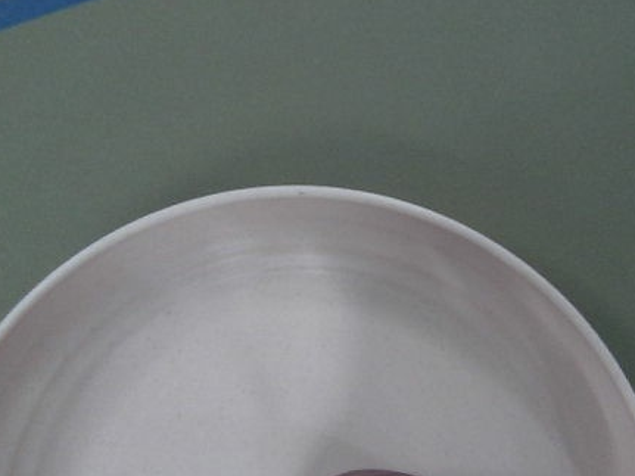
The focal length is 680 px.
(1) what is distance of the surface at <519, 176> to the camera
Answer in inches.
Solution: around 8.2 in
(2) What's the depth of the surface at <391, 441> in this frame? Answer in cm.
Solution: around 19.6 cm
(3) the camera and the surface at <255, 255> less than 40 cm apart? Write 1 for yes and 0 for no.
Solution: 1
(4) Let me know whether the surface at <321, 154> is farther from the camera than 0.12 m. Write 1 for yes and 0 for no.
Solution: 1
